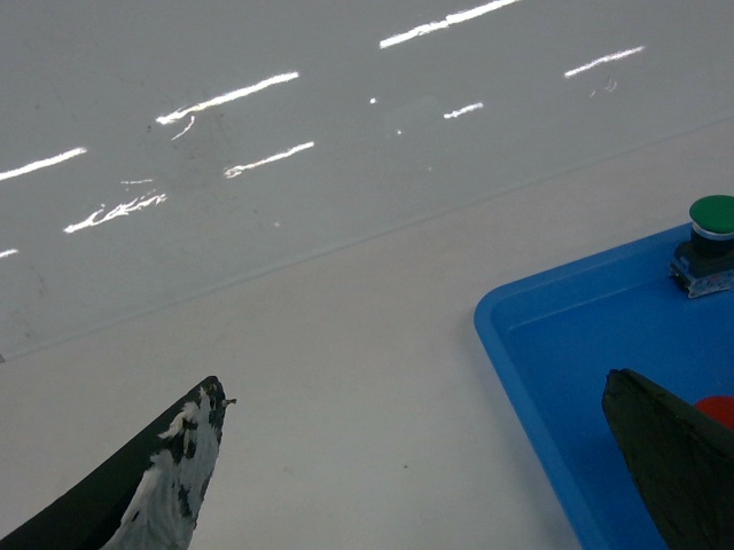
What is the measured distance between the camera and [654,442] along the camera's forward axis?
0.09 m

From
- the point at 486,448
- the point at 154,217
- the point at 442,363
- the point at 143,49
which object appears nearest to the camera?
the point at 486,448

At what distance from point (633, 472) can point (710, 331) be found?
12.28 inches

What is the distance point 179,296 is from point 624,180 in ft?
1.68

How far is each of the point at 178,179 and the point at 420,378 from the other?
336 mm

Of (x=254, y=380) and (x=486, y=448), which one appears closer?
(x=486, y=448)

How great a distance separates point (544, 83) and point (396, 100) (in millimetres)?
162

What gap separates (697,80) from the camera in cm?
51.2

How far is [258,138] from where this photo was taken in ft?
1.60

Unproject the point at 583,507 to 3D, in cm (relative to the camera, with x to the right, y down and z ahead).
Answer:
(11.3, 12.1, 25.5)

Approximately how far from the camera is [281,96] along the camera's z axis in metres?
0.47

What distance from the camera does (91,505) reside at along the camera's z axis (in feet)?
0.21

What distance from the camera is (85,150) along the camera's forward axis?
1.558 ft

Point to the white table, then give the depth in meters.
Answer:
(413, 390), 0.373 meters

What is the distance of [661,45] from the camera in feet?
1.62

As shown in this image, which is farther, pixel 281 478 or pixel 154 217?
pixel 154 217

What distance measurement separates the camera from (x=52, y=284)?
52.0 centimetres

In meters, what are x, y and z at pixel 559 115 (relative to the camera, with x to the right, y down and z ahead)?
(0.199, -0.193, 0.510)
